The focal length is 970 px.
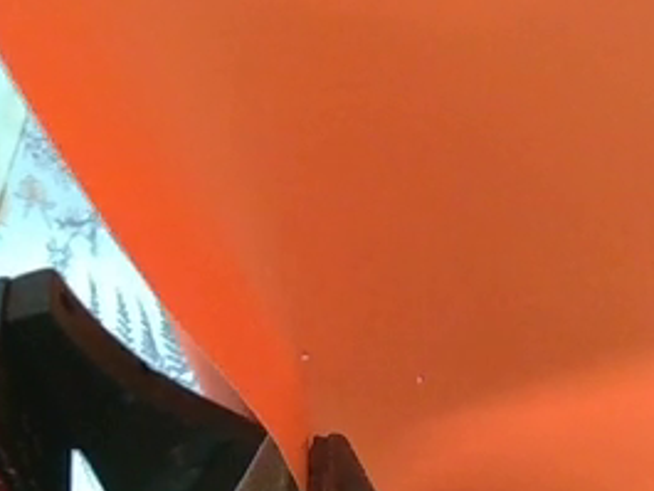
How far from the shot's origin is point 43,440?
9.41 inches

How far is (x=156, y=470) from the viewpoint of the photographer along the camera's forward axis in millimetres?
264

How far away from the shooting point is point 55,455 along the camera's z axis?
0.800ft

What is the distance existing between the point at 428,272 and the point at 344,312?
16 mm

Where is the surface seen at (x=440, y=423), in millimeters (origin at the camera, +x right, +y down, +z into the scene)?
(21, 33, 176)

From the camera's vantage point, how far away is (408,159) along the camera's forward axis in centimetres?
16.5

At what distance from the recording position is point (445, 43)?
0.159 meters

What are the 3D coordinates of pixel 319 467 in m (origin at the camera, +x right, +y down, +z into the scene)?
(-0.001, 0.028, 0.122)

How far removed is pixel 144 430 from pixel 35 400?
0.030m

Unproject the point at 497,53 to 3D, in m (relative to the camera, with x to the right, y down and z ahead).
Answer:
(0.027, -0.031, 0.159)

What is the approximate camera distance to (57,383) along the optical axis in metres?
0.246

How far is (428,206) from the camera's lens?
0.167 metres

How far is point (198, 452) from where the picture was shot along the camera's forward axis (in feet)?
0.860

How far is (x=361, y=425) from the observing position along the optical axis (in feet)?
0.571
